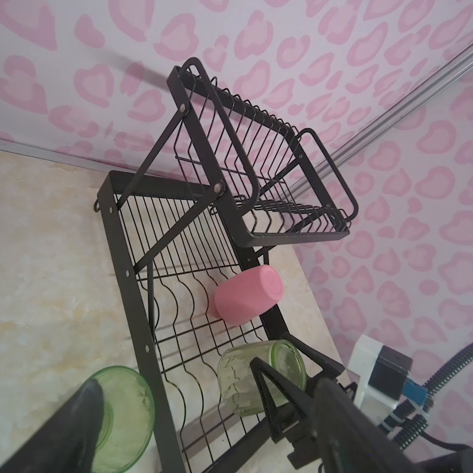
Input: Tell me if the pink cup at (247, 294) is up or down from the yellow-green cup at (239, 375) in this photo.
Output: Up.
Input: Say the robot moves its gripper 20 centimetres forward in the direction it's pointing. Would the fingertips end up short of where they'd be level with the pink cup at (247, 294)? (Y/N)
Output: Y.
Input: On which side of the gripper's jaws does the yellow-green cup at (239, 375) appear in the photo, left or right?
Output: Right.
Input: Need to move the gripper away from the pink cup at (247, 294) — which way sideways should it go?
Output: Left.
